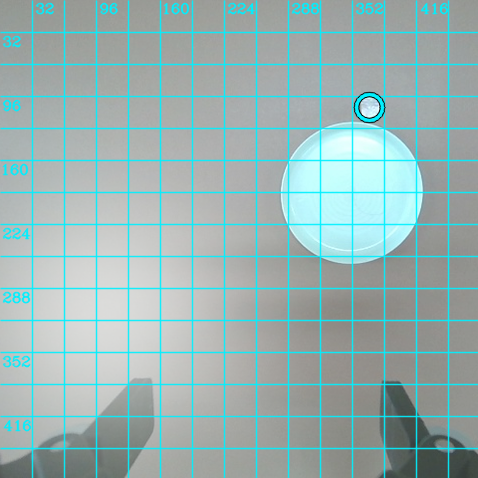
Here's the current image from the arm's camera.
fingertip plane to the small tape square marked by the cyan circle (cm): 35.0
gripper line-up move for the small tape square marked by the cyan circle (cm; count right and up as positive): 10.9, 20.7
